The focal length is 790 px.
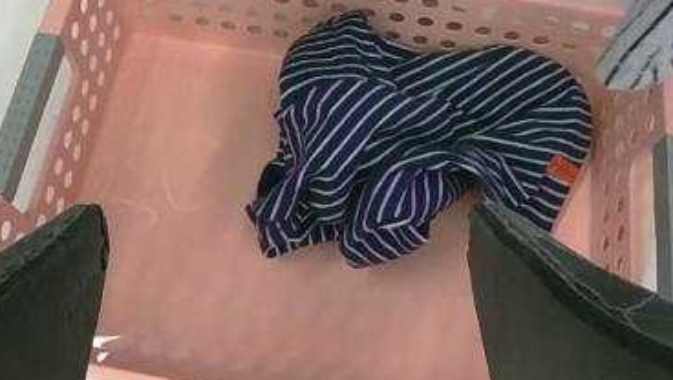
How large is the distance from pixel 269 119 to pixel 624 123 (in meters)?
0.183

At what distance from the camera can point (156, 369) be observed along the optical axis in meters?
0.380

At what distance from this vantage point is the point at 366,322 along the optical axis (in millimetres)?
397

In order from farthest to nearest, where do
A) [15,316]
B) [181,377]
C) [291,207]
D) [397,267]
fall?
1. [397,267]
2. [181,377]
3. [291,207]
4. [15,316]

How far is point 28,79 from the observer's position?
1.128 ft

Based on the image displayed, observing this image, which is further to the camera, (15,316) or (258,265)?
(258,265)

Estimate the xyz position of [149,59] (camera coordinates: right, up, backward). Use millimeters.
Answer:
(-107, 75, -442)

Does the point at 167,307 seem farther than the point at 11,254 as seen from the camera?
Yes

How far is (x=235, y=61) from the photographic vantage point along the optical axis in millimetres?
445

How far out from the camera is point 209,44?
447mm

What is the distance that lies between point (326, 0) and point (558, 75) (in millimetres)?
124

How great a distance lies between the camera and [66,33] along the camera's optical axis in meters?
0.362

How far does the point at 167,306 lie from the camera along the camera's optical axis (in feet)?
1.285

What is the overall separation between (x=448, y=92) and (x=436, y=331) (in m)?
0.120

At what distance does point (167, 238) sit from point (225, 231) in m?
0.030

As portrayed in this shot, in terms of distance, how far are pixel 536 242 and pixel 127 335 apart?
0.989ft

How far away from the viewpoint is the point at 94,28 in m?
0.393

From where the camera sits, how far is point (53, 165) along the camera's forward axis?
371 millimetres

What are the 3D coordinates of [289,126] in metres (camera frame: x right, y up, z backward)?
(-0.021, 0.028, -0.349)

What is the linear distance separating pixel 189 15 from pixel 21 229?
15.1cm

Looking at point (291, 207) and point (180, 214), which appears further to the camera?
point (180, 214)

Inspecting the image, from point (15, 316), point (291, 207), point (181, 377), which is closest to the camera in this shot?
point (15, 316)

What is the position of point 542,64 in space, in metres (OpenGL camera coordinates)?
(0.104, 0.064, -0.403)
